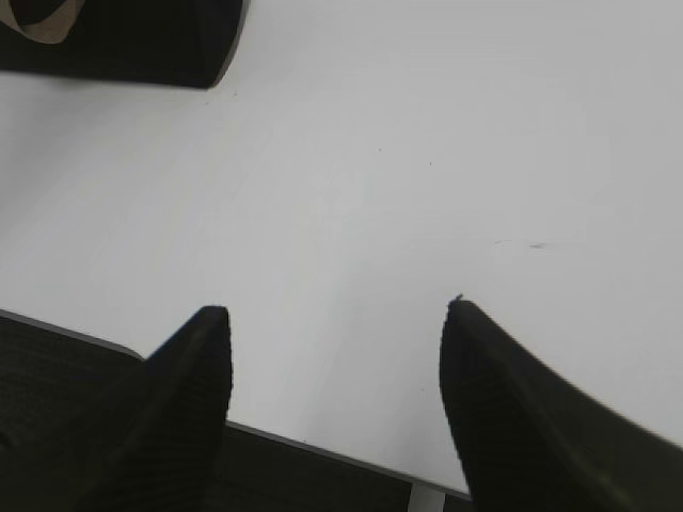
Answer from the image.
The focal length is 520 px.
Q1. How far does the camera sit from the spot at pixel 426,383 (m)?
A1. 0.214 meters or so.

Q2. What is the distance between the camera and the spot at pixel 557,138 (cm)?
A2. Around 28.7 centimeters.

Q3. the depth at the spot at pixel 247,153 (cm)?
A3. 27.0 centimeters from the camera.

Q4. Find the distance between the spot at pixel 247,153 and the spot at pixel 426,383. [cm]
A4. I get 14.4 centimeters.

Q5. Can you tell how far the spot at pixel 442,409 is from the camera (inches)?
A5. It's 8.2 inches away.

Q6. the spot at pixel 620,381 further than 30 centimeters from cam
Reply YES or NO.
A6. NO

